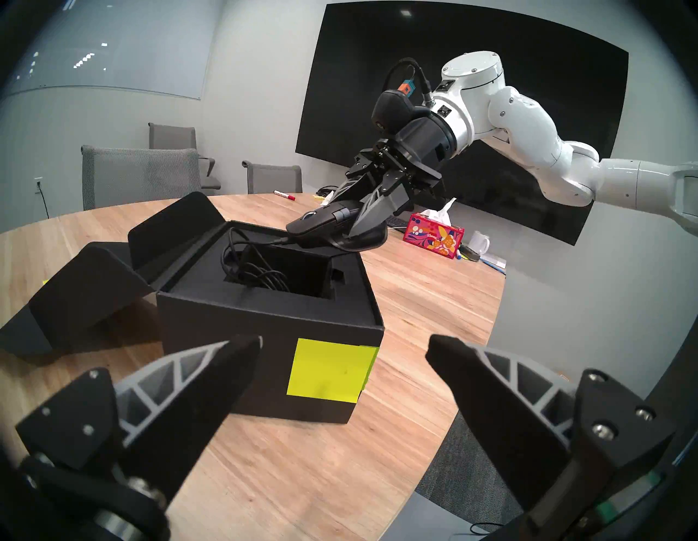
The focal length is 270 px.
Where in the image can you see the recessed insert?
(310, 271)

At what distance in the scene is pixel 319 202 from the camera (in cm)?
142.7

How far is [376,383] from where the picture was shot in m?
0.387

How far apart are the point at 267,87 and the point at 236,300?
87.16 inches

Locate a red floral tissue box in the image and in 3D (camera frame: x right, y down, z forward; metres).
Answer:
(432, 235), at (0.360, -0.141, 1.098)

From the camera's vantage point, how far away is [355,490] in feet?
0.800

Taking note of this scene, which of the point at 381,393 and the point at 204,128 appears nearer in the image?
the point at 381,393

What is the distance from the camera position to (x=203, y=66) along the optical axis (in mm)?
2125

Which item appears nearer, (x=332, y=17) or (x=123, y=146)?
(x=332, y=17)

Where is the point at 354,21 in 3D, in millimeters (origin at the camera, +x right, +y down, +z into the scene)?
(44, -1390, 1284)

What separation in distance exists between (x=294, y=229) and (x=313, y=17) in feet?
6.875

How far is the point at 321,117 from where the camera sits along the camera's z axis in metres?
1.552

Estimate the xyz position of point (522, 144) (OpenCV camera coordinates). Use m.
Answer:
(0.243, -0.172, 0.333)

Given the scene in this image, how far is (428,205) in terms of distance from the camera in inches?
53.87

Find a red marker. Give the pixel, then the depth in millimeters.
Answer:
(285, 195), 1346 millimeters

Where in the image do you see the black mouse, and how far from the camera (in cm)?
[324, 227], 28.3 cm

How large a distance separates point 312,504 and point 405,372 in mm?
244

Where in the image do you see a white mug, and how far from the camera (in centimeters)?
(480, 241), 124.2 centimeters

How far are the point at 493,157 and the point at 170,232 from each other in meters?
1.302

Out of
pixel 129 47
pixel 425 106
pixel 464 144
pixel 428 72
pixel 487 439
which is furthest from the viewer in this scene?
pixel 129 47

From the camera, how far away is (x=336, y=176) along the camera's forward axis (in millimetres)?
1748

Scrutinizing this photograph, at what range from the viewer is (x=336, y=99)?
1477mm
